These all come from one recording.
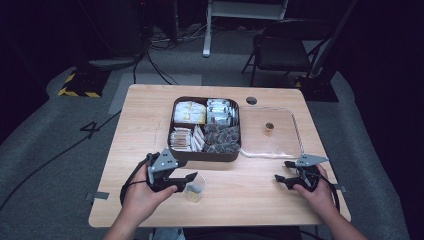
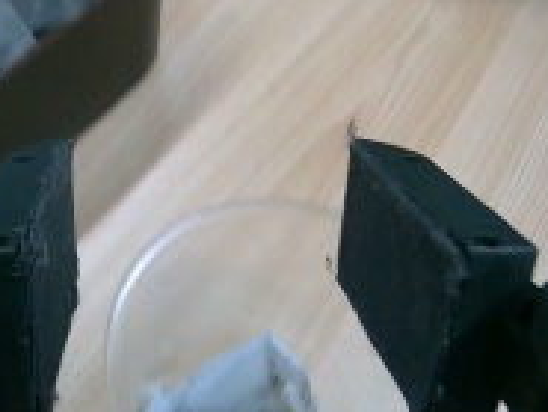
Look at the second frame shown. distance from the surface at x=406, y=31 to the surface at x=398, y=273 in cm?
27 centimetres
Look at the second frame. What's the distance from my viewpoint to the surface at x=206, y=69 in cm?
30 centimetres
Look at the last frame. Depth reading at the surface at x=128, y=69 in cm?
27 centimetres
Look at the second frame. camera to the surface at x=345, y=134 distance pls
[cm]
29 centimetres
